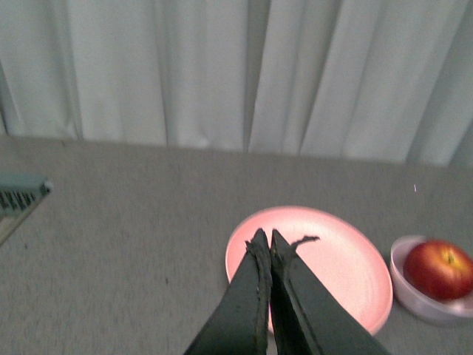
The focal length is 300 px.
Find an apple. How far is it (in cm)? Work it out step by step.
Position in the image: (437, 268)
Endpoints: (437, 239), (437, 300)
Size in pixels = 300 - 239 = 61 px
Real size ≈ 7.9 cm
Depth = focal length * real size / size in pixels = 300 * 7.9 / 61 = 38.9 cm
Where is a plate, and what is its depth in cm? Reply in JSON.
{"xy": [344, 259], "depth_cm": 44.7}
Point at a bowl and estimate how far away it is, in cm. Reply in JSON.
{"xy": [457, 310], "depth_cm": 35.6}
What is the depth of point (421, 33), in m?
0.562
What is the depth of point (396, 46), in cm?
57.4
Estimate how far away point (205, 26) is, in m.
0.571
